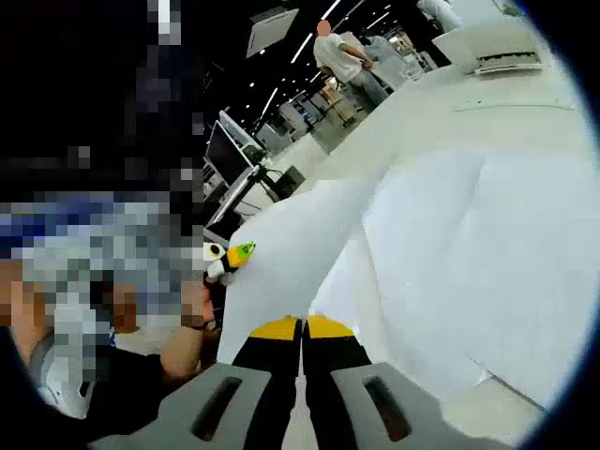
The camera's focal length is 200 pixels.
Query: Depth reading at point (441, 144) in centimeters? Leave out the unit.
Result: 23.1
Query: Find the depth of point (385, 230). [centimeters] Leave out the unit.
Result: 21.8
Query: Point (440, 157) is how far from the camera in centimeters? Leave out the unit.
Result: 21.7
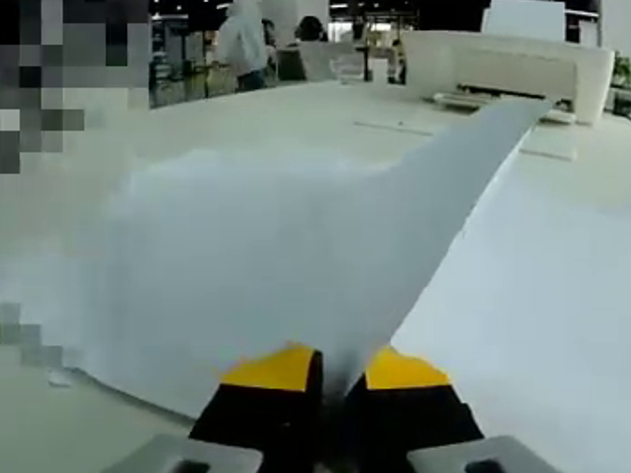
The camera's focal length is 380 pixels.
Query: Depth reading at point (178, 337) in centimeters? Leave out the unit.
Result: 13.5
Query: Find the depth of point (242, 262). [centimeters] Leave out the unit.
Result: 18.2
Query: Point (488, 275) is how far from the camera in centimeters? Leave out the unit.
Result: 17.0
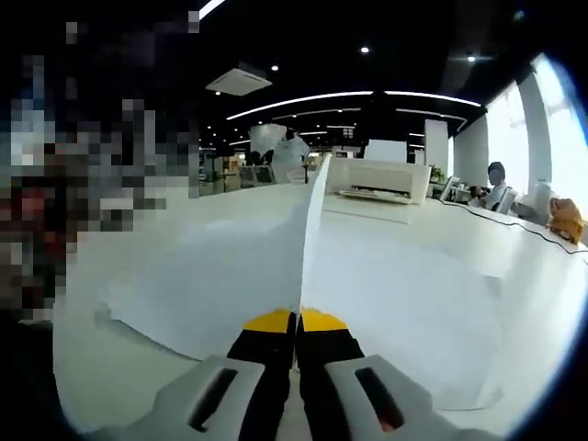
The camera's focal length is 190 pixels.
Query: Depth reading at point (278, 266) in centimeters? Leave out the unit.
Result: 21.4
Query: Find the depth of point (408, 235). [centimeters] Leave out the unit.
Result: 31.0
Query: Point (331, 211) is how far from the camera in centimeters? Leave out the unit.
Result: 48.0
